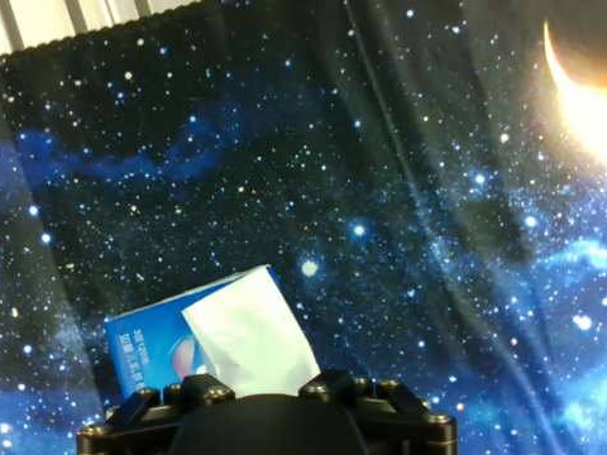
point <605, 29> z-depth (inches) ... 14.3
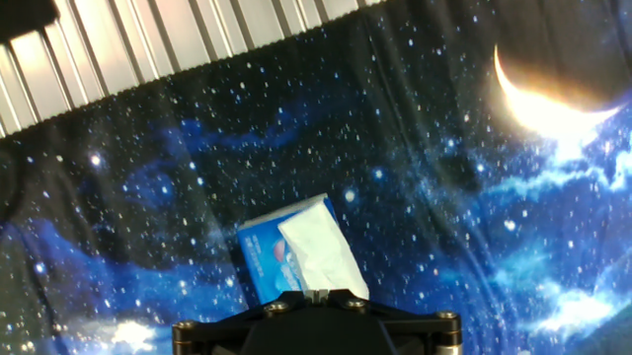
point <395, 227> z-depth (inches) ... 18.2
